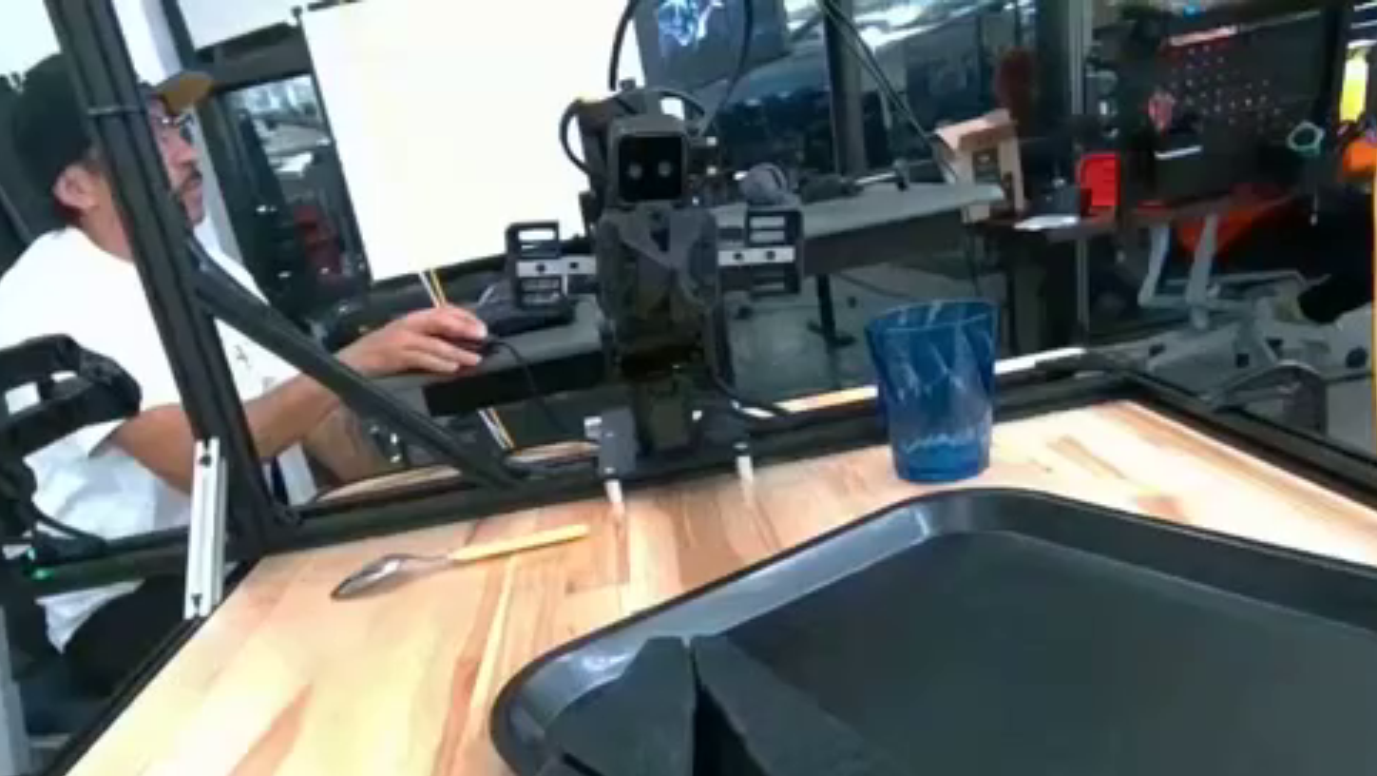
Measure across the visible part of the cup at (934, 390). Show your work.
Actual size ≈ 7.6 cm
Edges: (879, 390), (993, 390)
Size in the image = 993 − 879 = 114 px
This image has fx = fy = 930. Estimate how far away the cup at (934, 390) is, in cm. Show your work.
Distance from the camera = focal length × actual size ÷ size in the image = 930 × 7.6 ÷ 114 = 62.0 cm
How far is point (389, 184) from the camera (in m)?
2.983
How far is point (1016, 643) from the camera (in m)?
0.437
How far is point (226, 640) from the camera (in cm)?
63.3
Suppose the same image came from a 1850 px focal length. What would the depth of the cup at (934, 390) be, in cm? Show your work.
Distance from the camera = focal length × actual size ÷ size in the image = 1850 × 7.6 ÷ 114 = 123.3 cm
